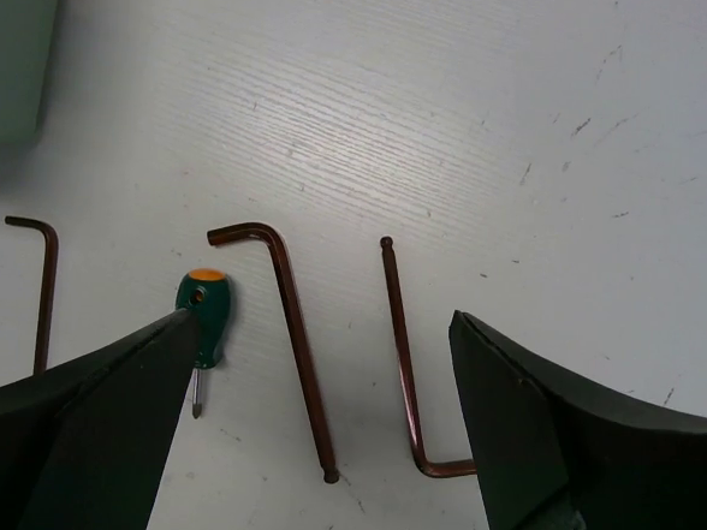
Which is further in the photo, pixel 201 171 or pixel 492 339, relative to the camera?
pixel 201 171

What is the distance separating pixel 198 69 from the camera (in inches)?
11.74

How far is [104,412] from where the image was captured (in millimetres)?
91

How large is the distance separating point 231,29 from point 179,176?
9.8cm

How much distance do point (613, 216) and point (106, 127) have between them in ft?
1.082

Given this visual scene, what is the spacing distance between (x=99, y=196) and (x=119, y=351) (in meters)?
0.238

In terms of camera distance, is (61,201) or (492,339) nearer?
(492,339)

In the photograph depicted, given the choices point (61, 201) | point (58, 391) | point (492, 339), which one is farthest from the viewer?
point (61, 201)

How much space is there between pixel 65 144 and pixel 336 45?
0.616ft

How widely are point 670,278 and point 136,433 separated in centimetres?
31.7

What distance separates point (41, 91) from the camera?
0.296m

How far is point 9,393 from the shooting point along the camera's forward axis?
82 millimetres

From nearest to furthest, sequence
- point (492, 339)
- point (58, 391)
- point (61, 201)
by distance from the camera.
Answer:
point (58, 391) < point (492, 339) < point (61, 201)

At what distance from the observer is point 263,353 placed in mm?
307

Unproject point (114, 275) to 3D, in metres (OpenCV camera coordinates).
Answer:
(-0.158, 0.007, 0.307)

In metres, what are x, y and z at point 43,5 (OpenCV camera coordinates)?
(-0.187, -0.157, 0.279)

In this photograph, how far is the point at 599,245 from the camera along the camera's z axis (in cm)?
29.9

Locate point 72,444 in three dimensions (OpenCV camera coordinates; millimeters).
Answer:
(-50, 32, 81)

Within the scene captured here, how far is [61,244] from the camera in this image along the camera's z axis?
30.7 cm

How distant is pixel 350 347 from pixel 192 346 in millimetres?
165

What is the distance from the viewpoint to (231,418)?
1.017ft

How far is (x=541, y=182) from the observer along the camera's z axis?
11.70 inches

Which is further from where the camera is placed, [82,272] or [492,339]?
[82,272]
